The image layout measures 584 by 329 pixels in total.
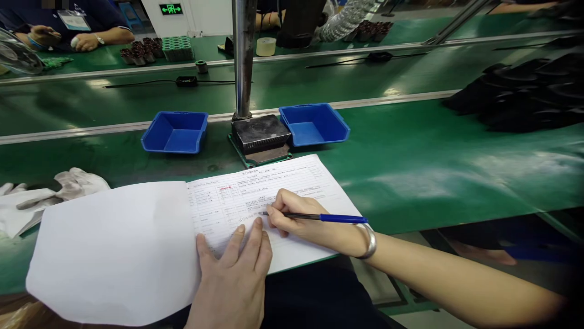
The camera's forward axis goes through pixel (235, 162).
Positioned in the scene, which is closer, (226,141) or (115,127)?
(226,141)

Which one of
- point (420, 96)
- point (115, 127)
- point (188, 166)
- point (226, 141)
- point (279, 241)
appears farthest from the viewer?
point (420, 96)

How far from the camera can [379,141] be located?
13.31 inches

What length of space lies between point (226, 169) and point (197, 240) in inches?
6.88

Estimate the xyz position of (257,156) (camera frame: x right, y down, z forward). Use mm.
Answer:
(46, -16, 298)

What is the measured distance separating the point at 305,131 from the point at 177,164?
33.3 cm

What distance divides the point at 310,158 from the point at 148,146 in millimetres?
344

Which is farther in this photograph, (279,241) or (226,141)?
(226,141)

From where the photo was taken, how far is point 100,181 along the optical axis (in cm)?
29.4

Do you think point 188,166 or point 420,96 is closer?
point 188,166

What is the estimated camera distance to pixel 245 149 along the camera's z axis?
0.268 metres

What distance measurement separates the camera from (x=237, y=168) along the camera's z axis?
0.314 meters

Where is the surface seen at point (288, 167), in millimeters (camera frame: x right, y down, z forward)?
(108, 16, 292)

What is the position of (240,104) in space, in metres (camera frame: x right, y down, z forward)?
(0.010, -0.165, 0.309)

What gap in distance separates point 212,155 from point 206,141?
0.062 meters

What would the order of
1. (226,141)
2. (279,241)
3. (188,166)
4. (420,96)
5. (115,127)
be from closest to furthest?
(279,241) < (188,166) < (226,141) < (115,127) < (420,96)

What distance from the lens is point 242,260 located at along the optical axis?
0.604 feet

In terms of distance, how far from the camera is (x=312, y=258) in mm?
215

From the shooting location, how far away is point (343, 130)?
29.7cm

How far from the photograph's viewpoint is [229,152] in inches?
13.36

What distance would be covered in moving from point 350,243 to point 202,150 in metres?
0.332

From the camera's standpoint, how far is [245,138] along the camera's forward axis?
0.830ft

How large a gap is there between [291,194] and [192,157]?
0.784ft
